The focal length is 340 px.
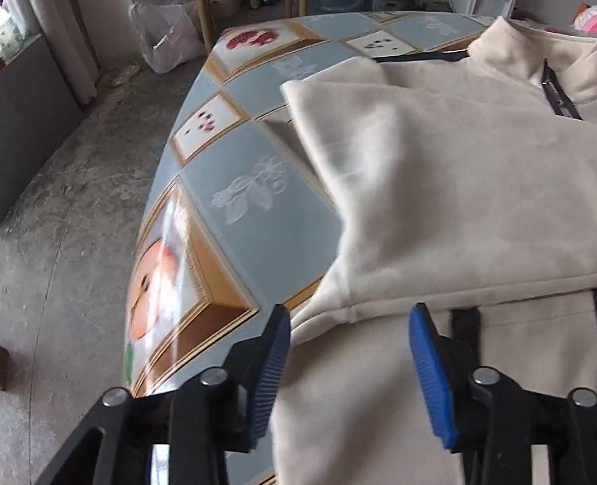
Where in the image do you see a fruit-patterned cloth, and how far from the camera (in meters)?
(237, 152), 0.246 meters

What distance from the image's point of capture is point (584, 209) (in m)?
0.172

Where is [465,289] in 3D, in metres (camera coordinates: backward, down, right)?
(-0.156, 0.024, 0.083)

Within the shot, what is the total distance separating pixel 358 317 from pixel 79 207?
3.264 ft

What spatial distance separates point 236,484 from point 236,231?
0.146 meters

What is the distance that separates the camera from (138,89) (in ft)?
3.659

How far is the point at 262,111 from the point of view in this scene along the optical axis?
0.268 m

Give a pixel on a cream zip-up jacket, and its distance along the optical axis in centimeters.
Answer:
[487,185], 19.7 centimeters

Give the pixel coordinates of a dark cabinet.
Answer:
(3, 143)

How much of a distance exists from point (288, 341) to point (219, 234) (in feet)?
0.366

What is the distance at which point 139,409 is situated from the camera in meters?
0.076

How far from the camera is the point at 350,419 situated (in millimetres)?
141

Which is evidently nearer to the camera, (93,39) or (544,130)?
(544,130)

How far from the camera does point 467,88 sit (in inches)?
10.50

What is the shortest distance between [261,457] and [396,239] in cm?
13.5

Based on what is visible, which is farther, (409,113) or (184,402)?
(409,113)

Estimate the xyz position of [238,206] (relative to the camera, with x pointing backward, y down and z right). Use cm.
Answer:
(-22.1, -2.3, -4.0)

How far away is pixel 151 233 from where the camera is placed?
0.240 metres

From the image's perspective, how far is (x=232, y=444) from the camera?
69 mm

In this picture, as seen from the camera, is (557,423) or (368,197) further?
(368,197)
